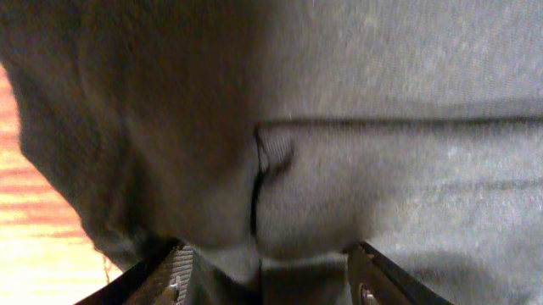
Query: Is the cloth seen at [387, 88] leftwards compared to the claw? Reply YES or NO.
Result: NO
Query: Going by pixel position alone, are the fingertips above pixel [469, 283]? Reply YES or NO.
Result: YES.
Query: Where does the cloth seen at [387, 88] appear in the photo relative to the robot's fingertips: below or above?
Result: In the photo, the cloth seen at [387, 88] is above the robot's fingertips.
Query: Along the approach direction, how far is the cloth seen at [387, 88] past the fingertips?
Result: Close to 1.0 centimeters.
